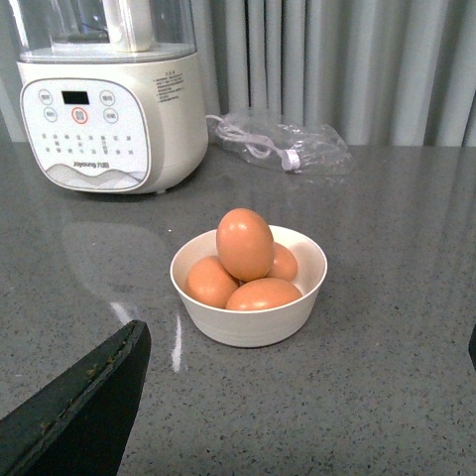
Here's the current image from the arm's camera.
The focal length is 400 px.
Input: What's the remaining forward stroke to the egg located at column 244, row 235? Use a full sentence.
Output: The along-axis distance from the fingertips to the egg located at column 244, row 235 works out to 17.0 centimetres.
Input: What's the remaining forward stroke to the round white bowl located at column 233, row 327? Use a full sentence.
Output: The along-axis distance from the fingertips to the round white bowl located at column 233, row 327 works out to 12.9 centimetres.
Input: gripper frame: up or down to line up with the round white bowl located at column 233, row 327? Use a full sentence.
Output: For pointing at the round white bowl located at column 233, row 327, the required vertical shift in the gripper's own frame is down.
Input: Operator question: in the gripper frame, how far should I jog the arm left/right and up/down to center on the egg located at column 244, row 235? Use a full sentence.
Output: The alignment correction needed for the egg located at column 244, row 235 in the tool frame is 2.7 centimetres left and 6.6 centimetres down.
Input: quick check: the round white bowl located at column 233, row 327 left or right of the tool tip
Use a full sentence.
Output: To grasp the round white bowl located at column 233, row 327, the jaws have to slide left.
